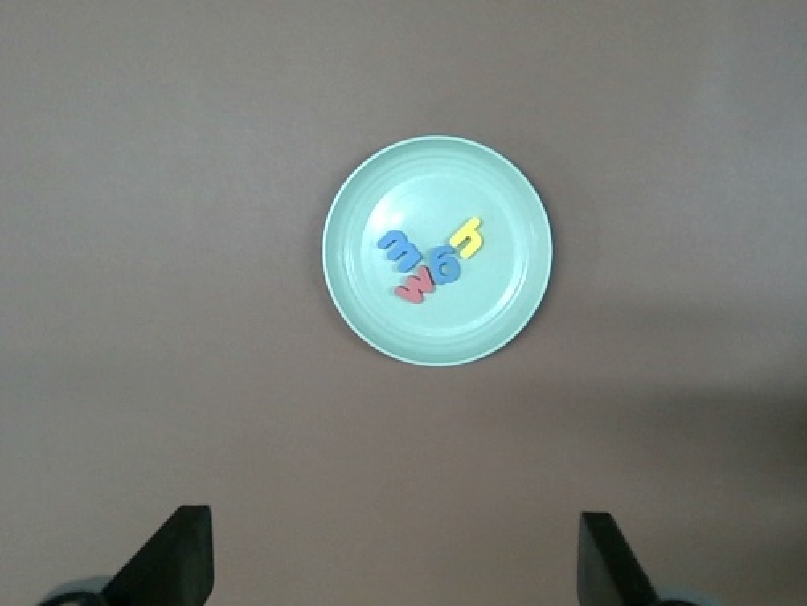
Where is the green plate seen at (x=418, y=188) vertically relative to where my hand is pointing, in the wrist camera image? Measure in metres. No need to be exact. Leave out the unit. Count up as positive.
+0.13

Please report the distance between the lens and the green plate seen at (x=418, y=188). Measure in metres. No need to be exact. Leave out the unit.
0.55

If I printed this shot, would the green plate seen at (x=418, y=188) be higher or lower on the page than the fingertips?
higher

